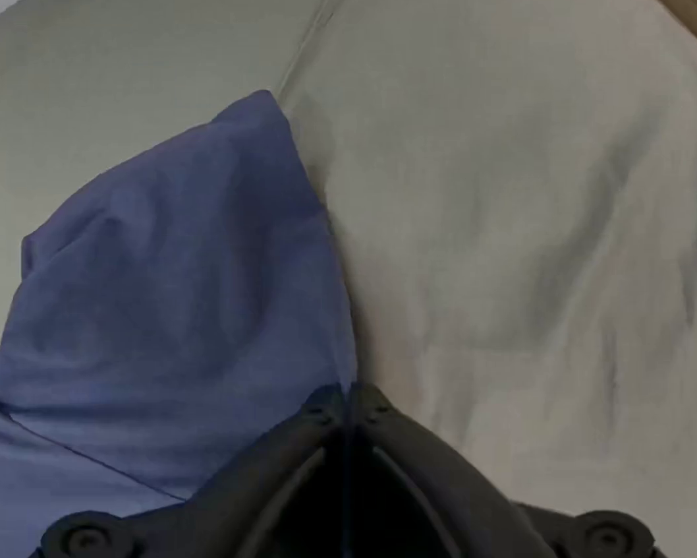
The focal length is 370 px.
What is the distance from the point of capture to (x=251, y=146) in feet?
0.554

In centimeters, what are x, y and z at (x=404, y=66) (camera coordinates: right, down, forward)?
(3.3, -12.0, 18.9)

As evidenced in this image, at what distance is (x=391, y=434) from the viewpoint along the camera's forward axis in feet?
0.269

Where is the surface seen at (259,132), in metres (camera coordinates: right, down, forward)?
(-0.044, -0.071, 0.171)

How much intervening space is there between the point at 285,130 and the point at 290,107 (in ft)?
0.072

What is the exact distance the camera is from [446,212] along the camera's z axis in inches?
6.01

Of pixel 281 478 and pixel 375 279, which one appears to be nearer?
pixel 281 478

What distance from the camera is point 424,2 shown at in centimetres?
21.6

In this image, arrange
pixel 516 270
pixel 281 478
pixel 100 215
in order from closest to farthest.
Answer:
pixel 281 478, pixel 516 270, pixel 100 215

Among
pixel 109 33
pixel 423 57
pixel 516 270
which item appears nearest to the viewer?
pixel 516 270

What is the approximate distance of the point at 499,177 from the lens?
0.157m

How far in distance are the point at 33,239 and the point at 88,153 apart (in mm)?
66

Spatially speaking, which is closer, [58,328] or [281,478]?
[281,478]

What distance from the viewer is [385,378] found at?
0.131 meters

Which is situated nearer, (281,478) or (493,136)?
(281,478)

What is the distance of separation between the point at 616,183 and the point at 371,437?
0.542ft

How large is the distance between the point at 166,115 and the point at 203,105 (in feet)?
0.085

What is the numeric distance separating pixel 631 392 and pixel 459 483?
103mm

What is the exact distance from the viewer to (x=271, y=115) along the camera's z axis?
0.569 ft

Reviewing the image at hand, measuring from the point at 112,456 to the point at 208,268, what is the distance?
94 millimetres

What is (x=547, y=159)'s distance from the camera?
6.22 inches

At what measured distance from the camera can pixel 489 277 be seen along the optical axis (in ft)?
0.461

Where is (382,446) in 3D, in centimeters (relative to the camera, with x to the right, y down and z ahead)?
(0.8, 3.8, 7.9)
